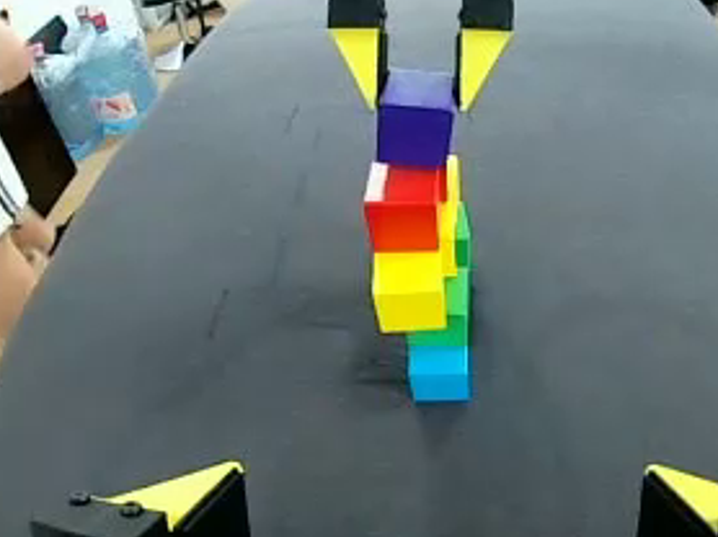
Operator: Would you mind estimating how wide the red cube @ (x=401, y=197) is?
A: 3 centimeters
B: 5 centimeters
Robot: A: 3 centimeters
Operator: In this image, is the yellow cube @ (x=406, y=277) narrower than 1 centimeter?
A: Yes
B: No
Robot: B: No
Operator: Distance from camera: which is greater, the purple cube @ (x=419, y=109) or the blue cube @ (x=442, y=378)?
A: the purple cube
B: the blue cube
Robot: B: the blue cube
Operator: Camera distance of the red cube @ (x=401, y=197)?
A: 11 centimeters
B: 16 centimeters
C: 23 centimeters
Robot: C: 23 centimeters
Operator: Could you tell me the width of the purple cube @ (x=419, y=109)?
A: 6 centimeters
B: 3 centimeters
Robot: B: 3 centimeters
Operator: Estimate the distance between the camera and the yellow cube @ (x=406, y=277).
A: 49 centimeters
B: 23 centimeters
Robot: B: 23 centimeters
